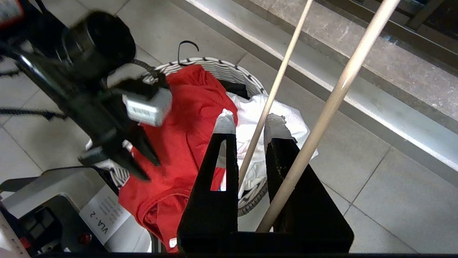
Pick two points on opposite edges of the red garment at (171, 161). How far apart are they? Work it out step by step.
Real size ≈ 34.8 cm
Edges: (142, 226), (212, 74)
Size in the image = sqrt((212 - 142)^2 + (226 - 74)^2) = 167 px
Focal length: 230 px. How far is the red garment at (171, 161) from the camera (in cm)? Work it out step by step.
Distance from the camera = focal length * real size / size in the image = 230 * 34.8 / 167 = 47.9 cm
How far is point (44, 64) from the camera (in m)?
0.244
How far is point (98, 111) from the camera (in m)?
0.264
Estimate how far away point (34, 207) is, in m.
0.609
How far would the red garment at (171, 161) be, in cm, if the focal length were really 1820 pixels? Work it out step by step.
Distance from the camera = focal length * real size / size in the image = 1820 * 34.8 / 167 = 379.3 cm
